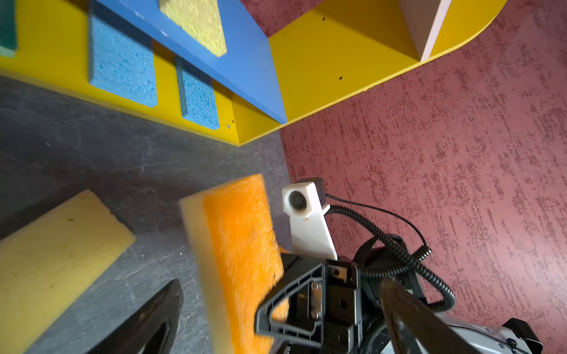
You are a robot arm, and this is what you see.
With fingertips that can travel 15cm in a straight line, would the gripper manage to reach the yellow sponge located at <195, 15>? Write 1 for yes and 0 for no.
0
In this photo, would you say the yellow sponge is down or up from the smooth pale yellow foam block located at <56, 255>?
Up
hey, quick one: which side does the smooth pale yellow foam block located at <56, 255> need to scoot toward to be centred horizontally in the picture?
Right
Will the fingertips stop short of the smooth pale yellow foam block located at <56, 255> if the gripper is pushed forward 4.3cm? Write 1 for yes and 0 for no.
1
